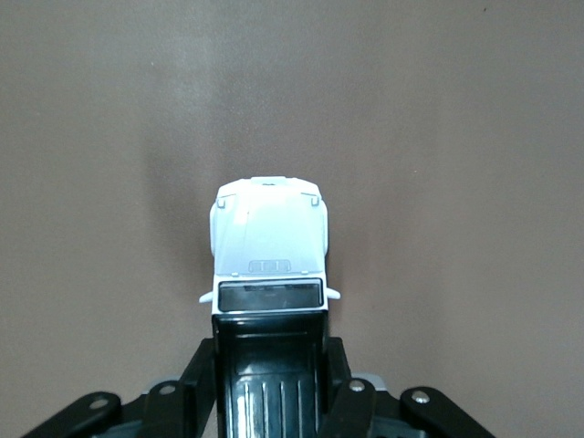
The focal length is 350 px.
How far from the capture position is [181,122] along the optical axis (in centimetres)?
17.0

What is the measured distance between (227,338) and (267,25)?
144 mm

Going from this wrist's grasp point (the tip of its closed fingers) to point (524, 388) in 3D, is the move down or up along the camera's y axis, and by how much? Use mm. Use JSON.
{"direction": "down", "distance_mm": 28}

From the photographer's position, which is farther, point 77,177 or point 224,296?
point 77,177

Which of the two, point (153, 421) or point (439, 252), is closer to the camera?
point (153, 421)

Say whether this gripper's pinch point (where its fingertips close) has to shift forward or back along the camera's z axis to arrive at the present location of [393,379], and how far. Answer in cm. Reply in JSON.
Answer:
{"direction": "forward", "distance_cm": 2.3}

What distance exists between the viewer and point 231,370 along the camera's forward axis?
13.2cm

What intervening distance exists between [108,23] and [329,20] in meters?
0.10

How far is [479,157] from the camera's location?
181mm

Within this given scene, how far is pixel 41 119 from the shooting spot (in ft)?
0.54

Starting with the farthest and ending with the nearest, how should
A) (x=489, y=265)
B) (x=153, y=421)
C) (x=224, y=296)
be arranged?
(x=489, y=265)
(x=224, y=296)
(x=153, y=421)

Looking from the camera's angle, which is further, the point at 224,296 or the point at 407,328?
the point at 407,328

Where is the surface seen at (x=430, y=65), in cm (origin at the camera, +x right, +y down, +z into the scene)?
(6.8, -7.9, 17.6)

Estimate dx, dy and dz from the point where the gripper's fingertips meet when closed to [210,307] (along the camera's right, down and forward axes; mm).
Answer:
(-32, -20, 13)

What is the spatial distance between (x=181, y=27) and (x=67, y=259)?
0.12 metres

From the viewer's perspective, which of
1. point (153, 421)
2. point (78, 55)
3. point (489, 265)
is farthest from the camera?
point (489, 265)

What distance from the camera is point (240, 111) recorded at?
0.17 m

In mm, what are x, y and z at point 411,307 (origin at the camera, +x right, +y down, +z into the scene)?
(61, 45, 185)

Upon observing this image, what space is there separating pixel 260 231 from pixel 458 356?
0.426ft

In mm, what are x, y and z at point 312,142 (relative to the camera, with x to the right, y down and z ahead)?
(9, -40, 175)

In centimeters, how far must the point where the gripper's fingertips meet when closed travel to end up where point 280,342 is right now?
3.5

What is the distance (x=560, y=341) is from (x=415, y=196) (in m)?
0.12

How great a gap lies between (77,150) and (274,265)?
0.366 feet

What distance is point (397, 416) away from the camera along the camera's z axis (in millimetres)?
106

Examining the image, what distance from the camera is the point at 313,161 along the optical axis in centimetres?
17.6

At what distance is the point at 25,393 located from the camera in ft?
0.57

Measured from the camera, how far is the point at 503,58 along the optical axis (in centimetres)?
17.8
